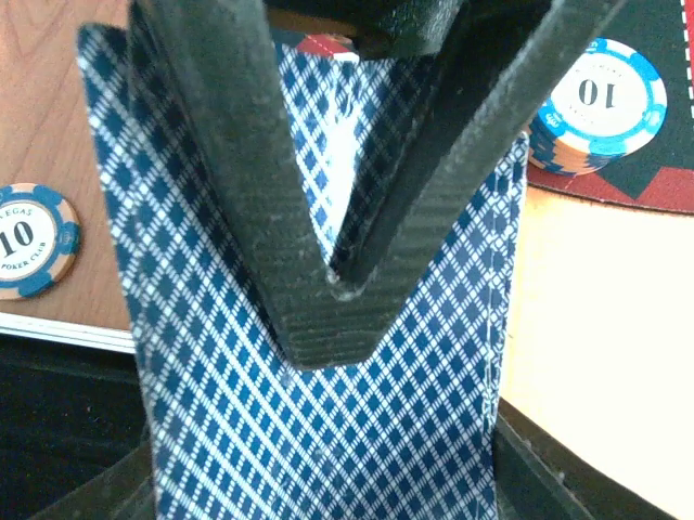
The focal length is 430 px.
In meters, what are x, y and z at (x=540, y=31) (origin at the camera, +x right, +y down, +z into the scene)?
(0.021, -0.025, 0.045)

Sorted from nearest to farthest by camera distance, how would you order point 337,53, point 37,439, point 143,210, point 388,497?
point 143,210, point 388,497, point 37,439, point 337,53

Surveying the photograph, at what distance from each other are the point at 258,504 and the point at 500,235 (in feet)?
0.19

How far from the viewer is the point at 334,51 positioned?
153 mm

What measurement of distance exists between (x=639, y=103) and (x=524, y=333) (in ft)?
0.25

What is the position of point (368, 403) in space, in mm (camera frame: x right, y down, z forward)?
(4, 23, 69)

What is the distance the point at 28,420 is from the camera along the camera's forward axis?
12.3 cm

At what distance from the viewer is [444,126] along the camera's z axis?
0.06 m

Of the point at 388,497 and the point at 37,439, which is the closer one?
the point at 388,497

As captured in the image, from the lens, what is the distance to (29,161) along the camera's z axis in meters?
0.15

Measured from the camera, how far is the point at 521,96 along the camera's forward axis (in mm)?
50

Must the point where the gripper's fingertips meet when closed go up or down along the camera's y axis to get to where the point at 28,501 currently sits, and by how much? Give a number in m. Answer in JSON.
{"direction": "down", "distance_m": 0.029}

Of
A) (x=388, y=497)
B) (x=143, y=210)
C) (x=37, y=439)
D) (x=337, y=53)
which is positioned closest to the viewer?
(x=143, y=210)

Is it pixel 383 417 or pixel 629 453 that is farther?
pixel 629 453

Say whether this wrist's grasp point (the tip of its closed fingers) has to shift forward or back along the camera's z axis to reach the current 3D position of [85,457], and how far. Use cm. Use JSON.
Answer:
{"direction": "forward", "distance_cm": 2.5}

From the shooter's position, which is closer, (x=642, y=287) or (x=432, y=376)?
(x=432, y=376)

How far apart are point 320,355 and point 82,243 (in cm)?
11.3

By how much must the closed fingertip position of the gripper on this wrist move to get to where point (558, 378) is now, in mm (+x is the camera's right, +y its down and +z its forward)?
(65, 1, 34)

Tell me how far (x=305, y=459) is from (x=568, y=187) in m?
0.12

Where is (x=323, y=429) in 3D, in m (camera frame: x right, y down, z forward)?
(-0.003, 0.027, 0.069)

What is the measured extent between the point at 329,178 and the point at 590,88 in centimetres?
10.5

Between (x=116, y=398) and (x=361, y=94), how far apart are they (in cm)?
11.2

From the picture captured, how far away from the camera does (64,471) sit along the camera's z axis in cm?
11.7

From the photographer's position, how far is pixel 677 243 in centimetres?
13.8

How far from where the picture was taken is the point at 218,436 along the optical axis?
62mm

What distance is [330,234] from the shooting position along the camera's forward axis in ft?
0.22

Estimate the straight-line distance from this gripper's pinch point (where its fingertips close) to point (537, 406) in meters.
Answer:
0.07
